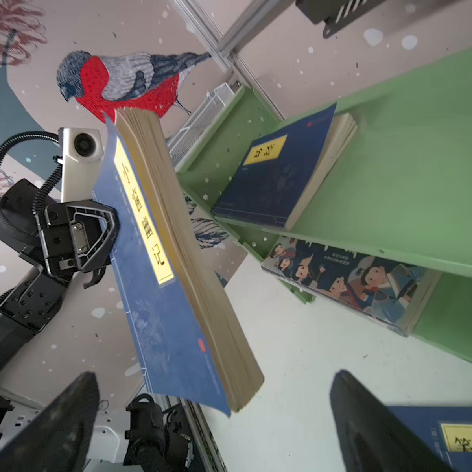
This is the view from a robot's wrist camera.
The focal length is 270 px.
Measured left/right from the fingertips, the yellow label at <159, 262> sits 3.5 cm left.
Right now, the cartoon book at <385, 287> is 26.5 cm from the gripper tips.
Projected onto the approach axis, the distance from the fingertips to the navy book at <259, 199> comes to 23.6 cm.
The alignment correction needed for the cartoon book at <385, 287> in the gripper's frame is 18.6 cm right and 9.1 cm down.
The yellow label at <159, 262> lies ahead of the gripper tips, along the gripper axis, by 9.0 cm.
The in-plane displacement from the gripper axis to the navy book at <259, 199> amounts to 5.6 cm right and 2.2 cm down.
